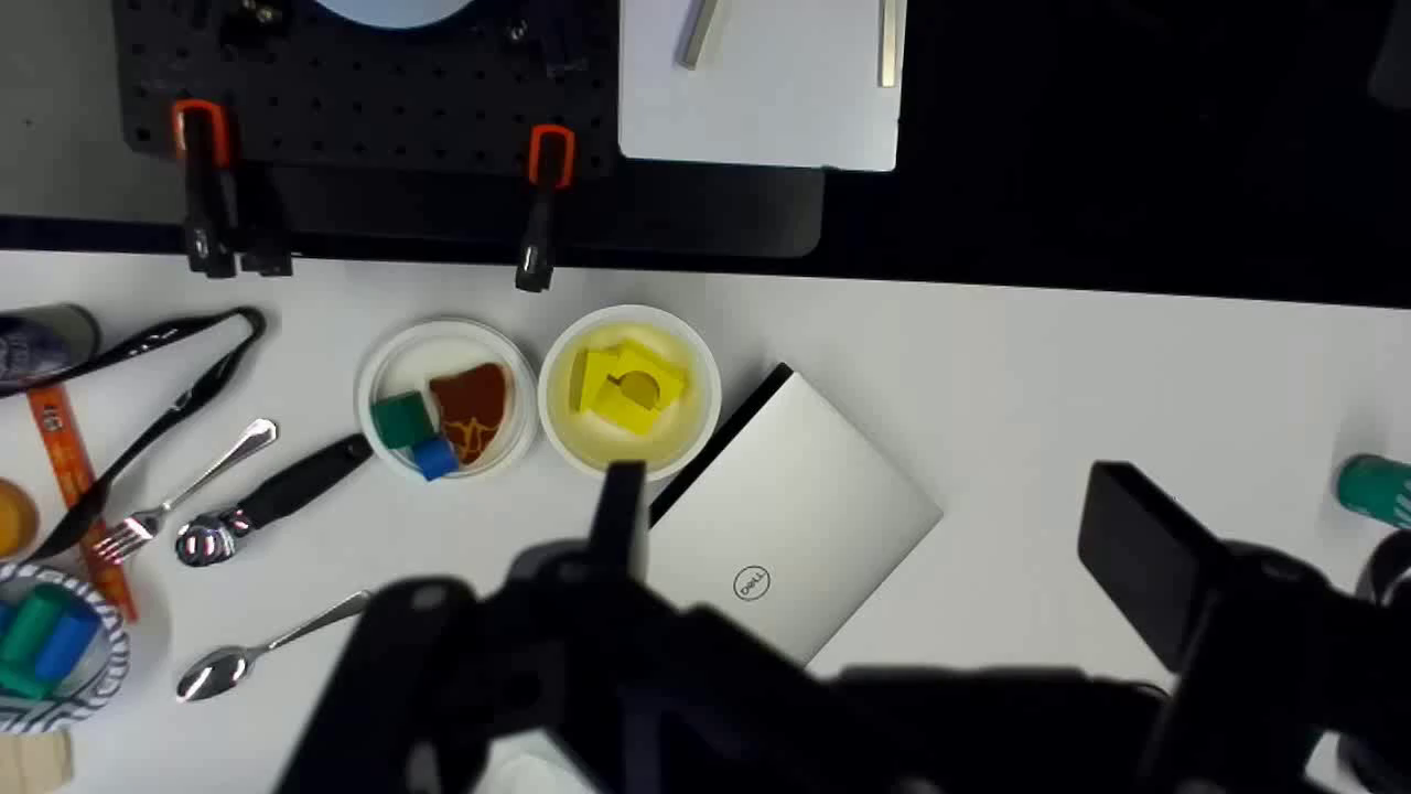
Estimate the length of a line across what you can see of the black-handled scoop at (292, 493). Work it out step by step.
Actual span ≈ 18.3 cm
Edges: (178, 556), (370, 451)
Apparent span = √((370 − 178)² + (556 − 451)²) = 219 px
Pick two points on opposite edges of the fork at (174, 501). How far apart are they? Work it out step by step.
Actual span ≈ 18.9 cm
Edges: (100, 557), (275, 426)
Apparent span = √((275 − 100)² + (557 − 426)²) = 219 px
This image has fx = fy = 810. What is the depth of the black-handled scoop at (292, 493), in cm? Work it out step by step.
Depth = focal length × actual span / apparent span = 810 × 18.3 / 219 = 67.7 cm
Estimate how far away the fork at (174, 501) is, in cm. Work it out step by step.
Depth = focal length × actual span / apparent span = 810 × 18.9 / 219 = 69.9 cm
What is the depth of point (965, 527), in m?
0.828
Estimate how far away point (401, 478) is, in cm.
72.0
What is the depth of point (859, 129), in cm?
72.6
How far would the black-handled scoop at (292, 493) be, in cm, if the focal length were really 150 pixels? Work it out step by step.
Depth = focal length × actual span / apparent span = 150 × 18.3 / 219 = 12.5 cm
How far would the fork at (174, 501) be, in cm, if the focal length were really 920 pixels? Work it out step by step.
Depth = focal length × actual span / apparent span = 920 × 18.9 / 219 = 79.4 cm
